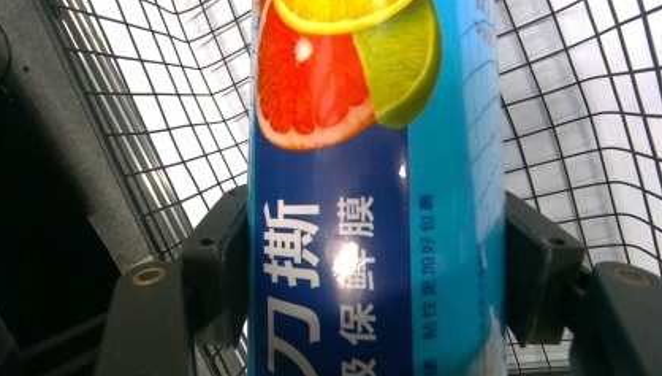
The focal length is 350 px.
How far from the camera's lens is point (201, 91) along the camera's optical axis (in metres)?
0.167

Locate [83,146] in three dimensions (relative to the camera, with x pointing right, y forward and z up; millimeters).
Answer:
(-807, 1107, 134)

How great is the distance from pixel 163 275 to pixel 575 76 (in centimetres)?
14.5

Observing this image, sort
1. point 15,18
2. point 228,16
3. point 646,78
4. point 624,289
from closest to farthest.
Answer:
point 624,289
point 646,78
point 228,16
point 15,18

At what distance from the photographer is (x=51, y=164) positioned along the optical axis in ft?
3.645

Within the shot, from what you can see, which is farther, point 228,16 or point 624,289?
point 228,16

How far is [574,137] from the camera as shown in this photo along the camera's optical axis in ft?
0.421

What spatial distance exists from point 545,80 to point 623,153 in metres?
0.039

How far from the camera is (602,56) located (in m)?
0.119

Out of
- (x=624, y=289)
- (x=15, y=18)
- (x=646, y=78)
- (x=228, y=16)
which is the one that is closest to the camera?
(x=624, y=289)

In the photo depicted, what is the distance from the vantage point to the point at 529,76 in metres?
0.127

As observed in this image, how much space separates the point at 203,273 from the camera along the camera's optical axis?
0.228 ft

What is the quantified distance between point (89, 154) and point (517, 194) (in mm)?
1304

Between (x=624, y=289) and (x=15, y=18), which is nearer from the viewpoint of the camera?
(x=624, y=289)

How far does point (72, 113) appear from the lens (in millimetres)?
1081

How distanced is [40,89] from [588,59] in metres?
1.435

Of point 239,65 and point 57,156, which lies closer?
point 239,65

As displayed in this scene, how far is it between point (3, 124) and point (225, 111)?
1258 mm

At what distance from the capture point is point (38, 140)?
109.7 cm

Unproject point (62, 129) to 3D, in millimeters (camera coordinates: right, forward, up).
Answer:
(-877, 1110, 192)

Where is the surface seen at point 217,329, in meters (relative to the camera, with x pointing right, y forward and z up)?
(-0.025, 0.074, -0.031)

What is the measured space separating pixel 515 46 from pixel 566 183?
56mm

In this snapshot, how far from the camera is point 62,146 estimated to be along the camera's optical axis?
3.709 ft
